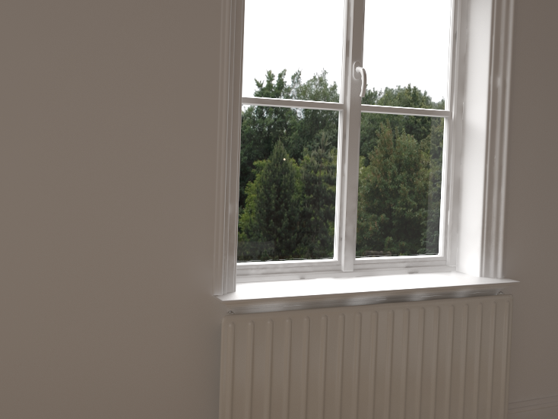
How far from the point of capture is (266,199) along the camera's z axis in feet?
8.21

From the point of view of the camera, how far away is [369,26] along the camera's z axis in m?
2.63

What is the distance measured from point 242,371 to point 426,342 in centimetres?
73

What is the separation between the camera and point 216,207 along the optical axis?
219cm

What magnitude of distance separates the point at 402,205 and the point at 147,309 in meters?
1.17

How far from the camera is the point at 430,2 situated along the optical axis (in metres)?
2.74

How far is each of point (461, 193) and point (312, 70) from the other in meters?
0.84

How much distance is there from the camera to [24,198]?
194 centimetres

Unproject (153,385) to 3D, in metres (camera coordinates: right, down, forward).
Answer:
(-0.40, 0.56, 2.16)

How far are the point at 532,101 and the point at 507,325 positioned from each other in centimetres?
90

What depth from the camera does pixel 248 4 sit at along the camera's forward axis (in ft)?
7.88

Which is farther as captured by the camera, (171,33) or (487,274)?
(487,274)

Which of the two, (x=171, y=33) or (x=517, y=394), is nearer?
(x=171, y=33)

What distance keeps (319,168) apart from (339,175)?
0.09 metres

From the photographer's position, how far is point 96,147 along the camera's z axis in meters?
2.01

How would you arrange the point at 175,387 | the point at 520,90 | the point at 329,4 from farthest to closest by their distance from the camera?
1. the point at 520,90
2. the point at 329,4
3. the point at 175,387

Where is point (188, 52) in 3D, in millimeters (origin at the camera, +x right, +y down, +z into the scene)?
(-285, -499, 2109)

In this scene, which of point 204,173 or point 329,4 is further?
point 329,4

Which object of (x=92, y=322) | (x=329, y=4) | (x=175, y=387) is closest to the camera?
(x=92, y=322)

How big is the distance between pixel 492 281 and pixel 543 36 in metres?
1.02

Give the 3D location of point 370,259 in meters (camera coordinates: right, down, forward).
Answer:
(0.36, 0.20, 2.70)

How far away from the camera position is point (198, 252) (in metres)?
2.19

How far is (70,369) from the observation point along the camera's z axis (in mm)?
2042
